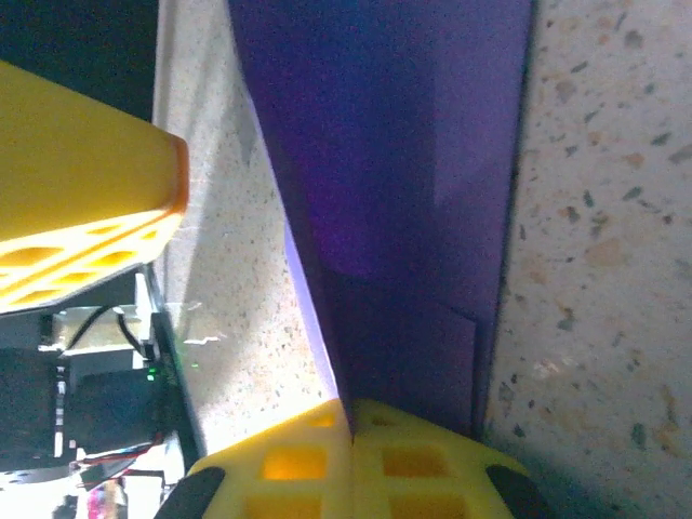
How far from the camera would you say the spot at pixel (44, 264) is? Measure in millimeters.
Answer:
79 millimeters
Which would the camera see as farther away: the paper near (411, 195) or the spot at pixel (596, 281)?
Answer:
The paper near (411, 195)
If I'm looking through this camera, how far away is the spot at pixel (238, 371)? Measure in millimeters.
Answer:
205 millimeters
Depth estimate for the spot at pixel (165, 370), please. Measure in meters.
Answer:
0.360 meters
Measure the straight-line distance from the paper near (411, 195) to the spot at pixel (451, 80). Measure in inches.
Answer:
0.9 inches
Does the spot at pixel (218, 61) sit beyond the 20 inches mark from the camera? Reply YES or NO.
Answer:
NO
